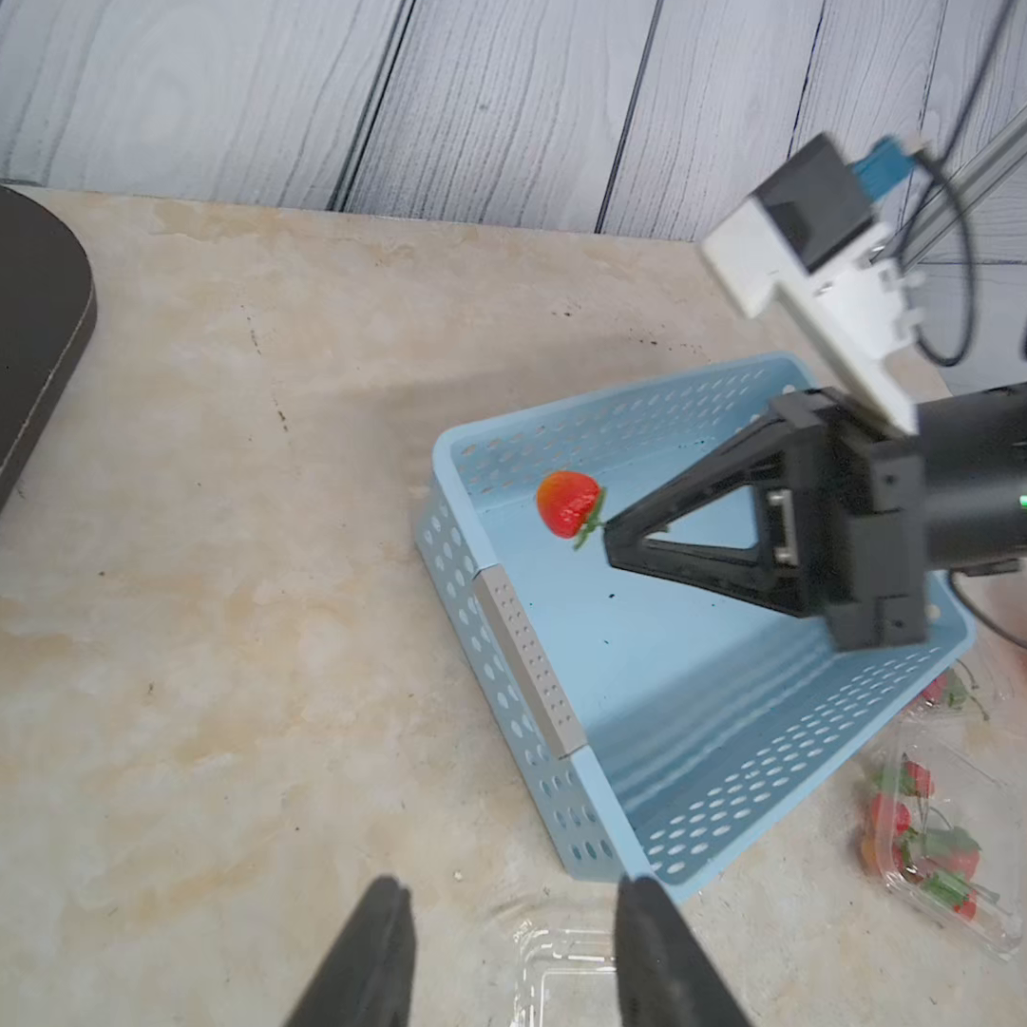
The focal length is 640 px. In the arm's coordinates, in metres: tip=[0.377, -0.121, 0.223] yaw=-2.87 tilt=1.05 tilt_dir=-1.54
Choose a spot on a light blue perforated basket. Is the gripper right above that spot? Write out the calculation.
Light blue perforated basket: pixel (680, 706)
Spot straight below the gripper: (293, 909)
Offset right in the image: about 0.205 m
Offset up in the image: about 0.098 m
Image right, in the arm's axes = (cos(yaw), sin(yaw)) = (cos(-2.87), sin(-2.87)) = (-0.963, -0.268)
Image up, in the arm's axes = (-sin(yaw), cos(yaw)) = (0.268, -0.963)
Move = offset right * image right + offset up * image up = 0.205 * (-0.963, -0.268) + 0.098 * (0.268, -0.963) = (-0.171, -0.149) m
New position = tip + move = (0.377, -0.121) + (-0.171, -0.149) = (0.206, -0.270) m
Length of the move = sqrt((-0.171)^2 + (-0.149)^2) = 0.227 m
Lined up (within 0.02 m)? 0.227 >= 0.02, so no
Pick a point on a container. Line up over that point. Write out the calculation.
Container: pixel (946, 837)
Spot straight below the gripper: (293, 909)
Offset right in the image: about 0.382 m
Offset up in the image: about 0.039 m
Image right, in the arm's axes = (cos(yaw), sin(yaw)) = (cos(-2.87), sin(-2.87)) = (-0.963, -0.268)
Image up, in the arm's axes = (-sin(yaw), cos(yaw)) = (0.268, -0.963)
Move = offset right * image right + offset up * image up = 0.382 * (-0.963, -0.268) + 0.039 * (0.268, -0.963) = (-0.357, -0.140) m
New position = tip + move = (0.377, -0.121) + (-0.357, -0.140) = (0.020, -0.261) m
Length of the move = sqrt((-0.357)^2 + (-0.140)^2) = 0.383 m
Lined up to begin with (within 0.02 m)? 0.383 >= 0.02, so no
